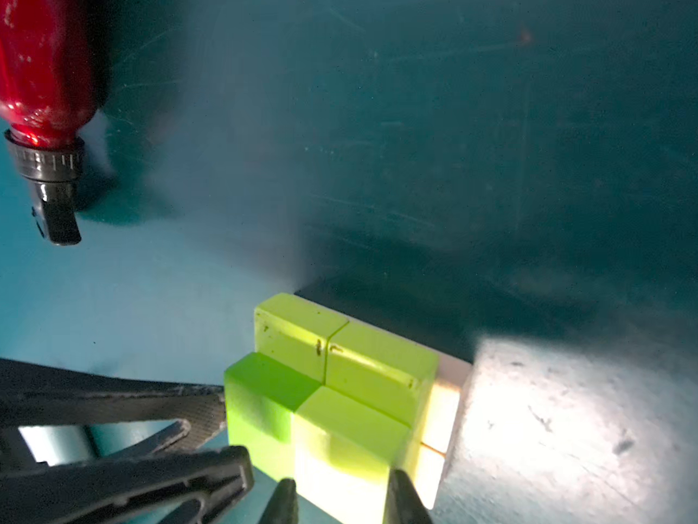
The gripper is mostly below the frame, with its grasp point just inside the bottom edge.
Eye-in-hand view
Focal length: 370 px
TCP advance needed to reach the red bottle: 4 in
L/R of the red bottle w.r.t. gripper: Left
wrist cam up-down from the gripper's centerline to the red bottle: 4 in up
